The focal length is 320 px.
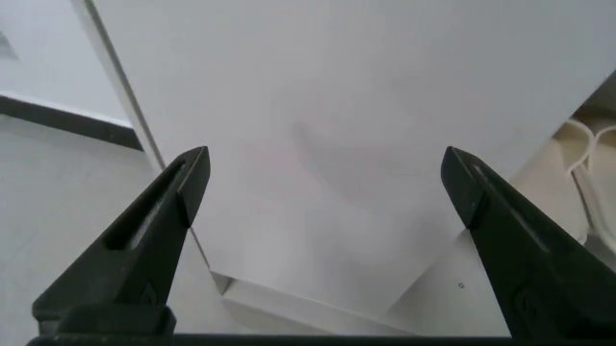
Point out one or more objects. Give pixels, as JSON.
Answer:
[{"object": "shut door", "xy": [336, 96]}]

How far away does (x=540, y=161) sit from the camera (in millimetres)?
279
